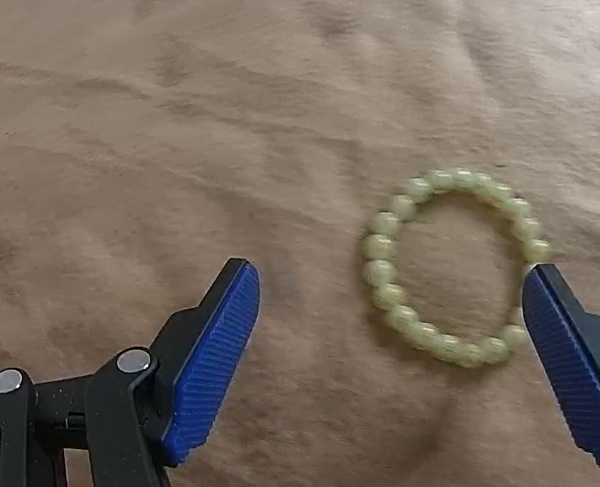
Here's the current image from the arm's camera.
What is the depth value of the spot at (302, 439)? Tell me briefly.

From where the picture was taken, the spot at (302, 439) is about 4.5 in away.

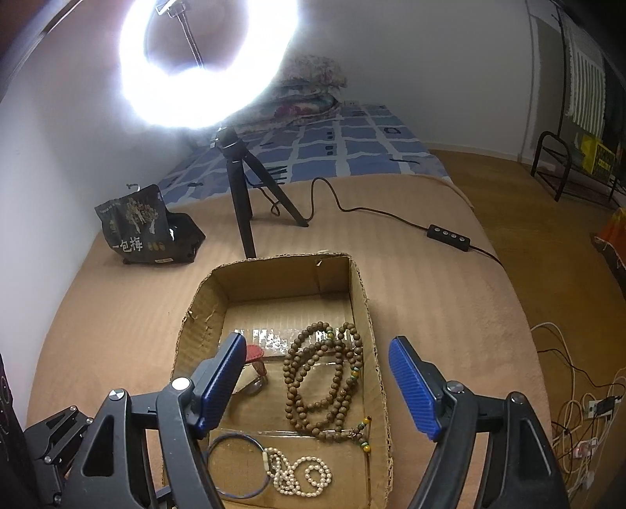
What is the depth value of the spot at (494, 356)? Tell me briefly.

From where the picture was taken, the spot at (494, 356) is about 7.9 in away.

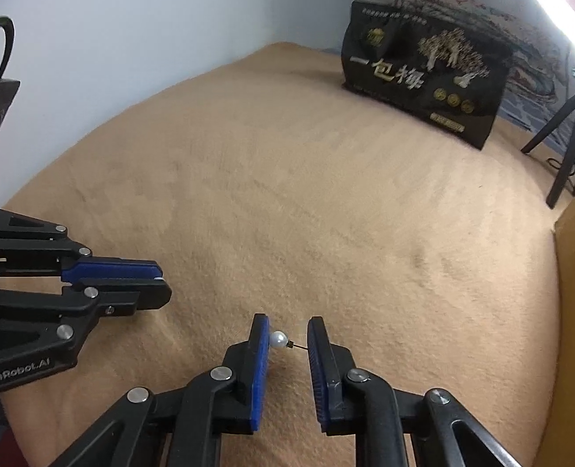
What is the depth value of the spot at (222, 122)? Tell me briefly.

From where the picture was taken, the spot at (222, 122) is about 11.4 in away.

